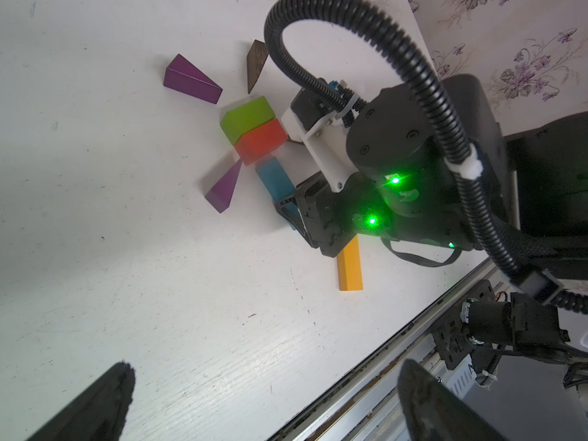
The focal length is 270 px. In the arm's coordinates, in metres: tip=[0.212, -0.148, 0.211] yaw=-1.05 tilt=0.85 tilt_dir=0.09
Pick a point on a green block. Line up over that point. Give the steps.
Green block: pixel (253, 113)
Going straight down, the gripper lands at: (180, 329)
Offset right in the picture ≈ 0.061 m
Offset up in the picture ≈ 0.233 m
Picture right, in the arm's axes = (cos(yaw), sin(yaw)) = (cos(-1.05), sin(-1.05)) = (0.498, -0.867)
Picture up, in the arm's axes = (-sin(yaw), cos(yaw)) = (0.867, 0.498)
Move = offset right * picture right + offset up * picture up = 0.061 * (0.498, -0.867) + 0.233 * (0.867, 0.498) = (0.232, 0.063) m
New position = tip + move = (0.212, -0.148) + (0.232, 0.063) = (0.444, -0.085) m
Length of the move = sqrt(0.232^2 + 0.063^2) = 0.240 m
Lined up to begin with (within 0.02 m)? 0.240 >= 0.02, so no
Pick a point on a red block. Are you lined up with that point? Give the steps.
Red block: pixel (259, 141)
Going straight down, the gripper lands at: (180, 329)
Offset right in the picture ≈ 0.069 m
Offset up in the picture ≈ 0.199 m
Picture right, in the arm's axes = (cos(yaw), sin(yaw)) = (cos(-1.05), sin(-1.05)) = (0.498, -0.867)
Picture up, in the arm's axes = (-sin(yaw), cos(yaw)) = (0.867, 0.498)
Move = offset right * picture right + offset up * picture up = 0.069 * (0.498, -0.867) + 0.199 * (0.867, 0.498) = (0.207, 0.039) m
New position = tip + move = (0.212, -0.148) + (0.207, 0.039) = (0.419, -0.109) m
Length of the move = sqrt(0.207^2 + 0.039^2) = 0.211 m
Lined up (within 0.02 m)? 0.211 >= 0.02, so no
